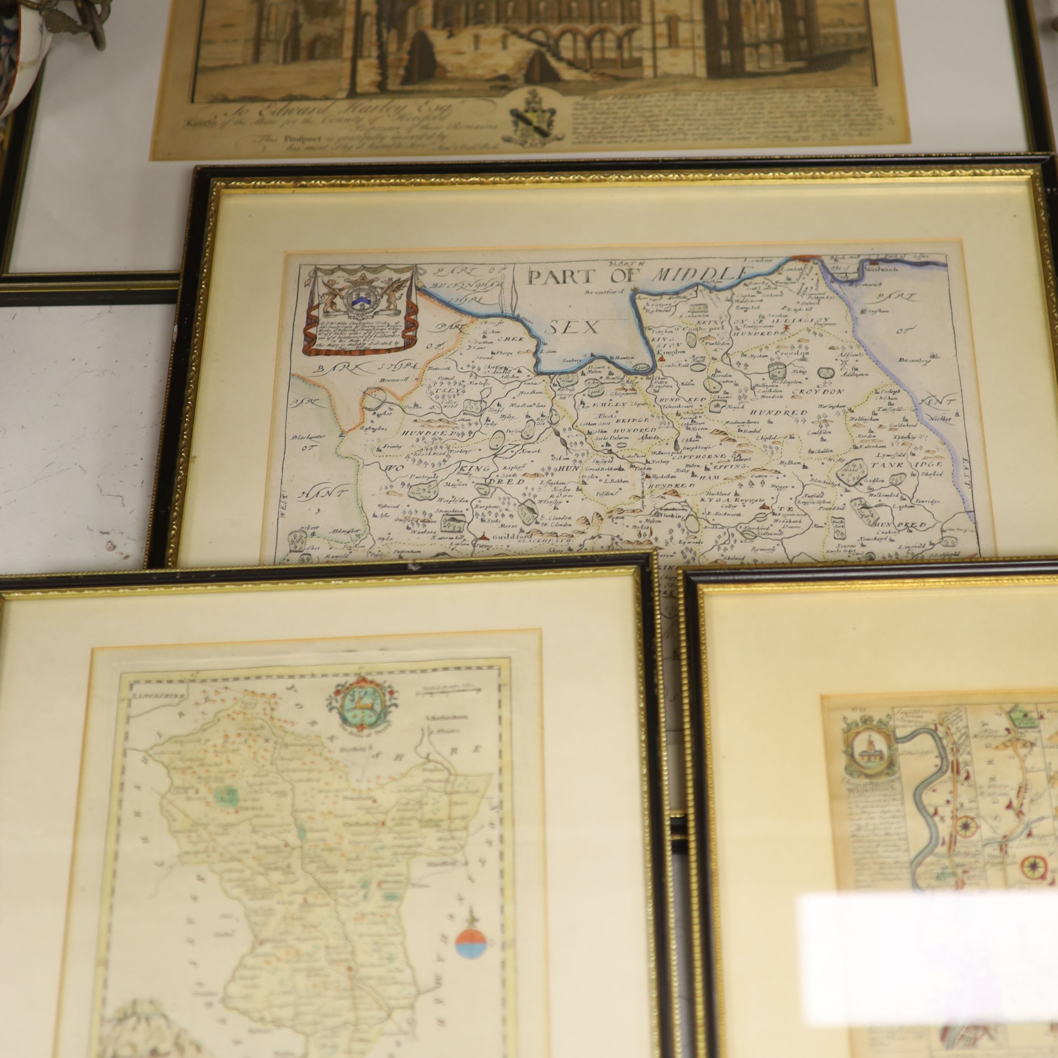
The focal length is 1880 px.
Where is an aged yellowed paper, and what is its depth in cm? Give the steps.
Position in the image: (533, 20)
Edges: (167, 37), (894, 9)
Apparent size = sqrt((894 - 167)^2 + (37 - 9)^2) = 728 px
Physical size: about 35.8 cm
Depth = focal length * physical size / apparent size = 1880 * 35.8 / 728 = 92.5 cm
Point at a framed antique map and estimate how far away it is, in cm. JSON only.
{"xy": [624, 366], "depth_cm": 84.8}
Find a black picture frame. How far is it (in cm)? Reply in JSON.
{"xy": [576, 168], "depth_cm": 87.3}
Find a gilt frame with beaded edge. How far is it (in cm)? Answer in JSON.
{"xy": [696, 194], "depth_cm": 87.5}
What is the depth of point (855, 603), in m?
0.803
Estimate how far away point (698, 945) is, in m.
0.762
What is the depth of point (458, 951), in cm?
75.7
